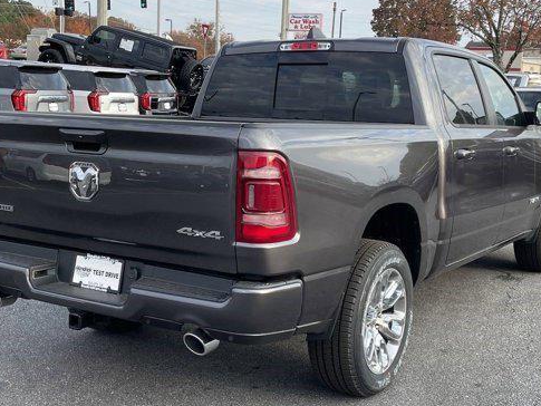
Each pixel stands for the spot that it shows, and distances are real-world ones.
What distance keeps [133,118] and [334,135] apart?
944 millimetres

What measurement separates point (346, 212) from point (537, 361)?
1.78 m

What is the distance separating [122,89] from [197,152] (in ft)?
38.0

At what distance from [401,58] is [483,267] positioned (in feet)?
9.86

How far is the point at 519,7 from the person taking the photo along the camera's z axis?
28013 mm

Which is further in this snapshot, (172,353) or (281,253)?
(172,353)

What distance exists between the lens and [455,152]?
4.54 metres

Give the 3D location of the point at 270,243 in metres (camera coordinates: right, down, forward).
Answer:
(0.00, 0.17, 3.10)

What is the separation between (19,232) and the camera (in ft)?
12.6

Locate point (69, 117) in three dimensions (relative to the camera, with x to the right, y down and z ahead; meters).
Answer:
(-0.98, -0.42, 3.62)

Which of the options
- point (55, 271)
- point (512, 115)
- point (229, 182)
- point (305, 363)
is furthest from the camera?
point (512, 115)

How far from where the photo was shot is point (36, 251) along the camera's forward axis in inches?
148

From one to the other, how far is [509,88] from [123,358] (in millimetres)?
3611

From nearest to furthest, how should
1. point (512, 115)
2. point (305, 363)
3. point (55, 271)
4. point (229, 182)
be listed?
1. point (229, 182)
2. point (55, 271)
3. point (305, 363)
4. point (512, 115)

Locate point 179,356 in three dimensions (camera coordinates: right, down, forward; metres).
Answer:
(-0.54, 0.91, 4.42)

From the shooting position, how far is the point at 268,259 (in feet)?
10.2

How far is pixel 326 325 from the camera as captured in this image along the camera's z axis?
349cm

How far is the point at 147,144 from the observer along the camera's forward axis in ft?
10.9

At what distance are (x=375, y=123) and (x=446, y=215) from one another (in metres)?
0.72

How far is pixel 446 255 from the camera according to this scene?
4.64 m

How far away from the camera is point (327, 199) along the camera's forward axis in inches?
133

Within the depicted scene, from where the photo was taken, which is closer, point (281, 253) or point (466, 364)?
point (281, 253)

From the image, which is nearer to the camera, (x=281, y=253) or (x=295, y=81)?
(x=281, y=253)
